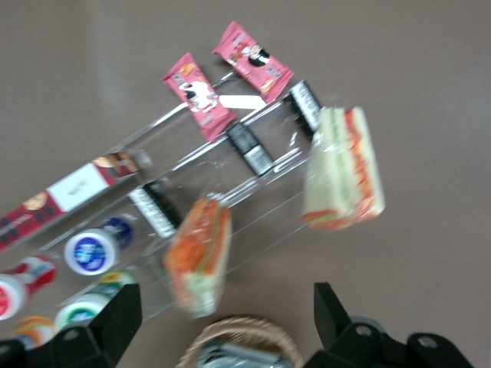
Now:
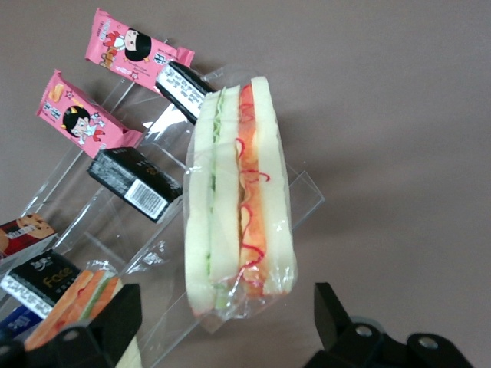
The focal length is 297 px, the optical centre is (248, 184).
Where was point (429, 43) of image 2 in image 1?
[431, 111]
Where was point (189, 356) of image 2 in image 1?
hidden
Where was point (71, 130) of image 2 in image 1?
[190, 99]
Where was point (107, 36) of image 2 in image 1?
[239, 43]
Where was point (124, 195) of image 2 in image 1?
[244, 154]
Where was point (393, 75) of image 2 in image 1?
[406, 125]
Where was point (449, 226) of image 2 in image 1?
[414, 232]
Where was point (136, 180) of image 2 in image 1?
[258, 146]
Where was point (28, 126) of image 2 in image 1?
[134, 82]
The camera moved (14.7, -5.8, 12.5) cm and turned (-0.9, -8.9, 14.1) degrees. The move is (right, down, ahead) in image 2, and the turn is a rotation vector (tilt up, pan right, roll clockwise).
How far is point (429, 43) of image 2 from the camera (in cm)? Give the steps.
Same point in image 1: (431, 111)
Lens distortion: small
Without the rotation = (431, 111) rotated by (0.9, 8.9, -14.1) degrees = (475, 44)
Disparity in x = 475 − 429 = 46 px
Pixels from centre = 475 − 248 = 227 px
Depth = (focal length × move right − pixels from centre × move ahead) ÷ disparity = (297 × 14.7 − 227 × 12.5) ÷ 46 = (4365.9 − 2837.5) ÷ 46 = 1528.4 ÷ 46 = 33.2 cm
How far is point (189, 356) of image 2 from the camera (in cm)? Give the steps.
Same point in image 1: hidden, so can't triangulate
Estimated depth ≈ 42.9 cm
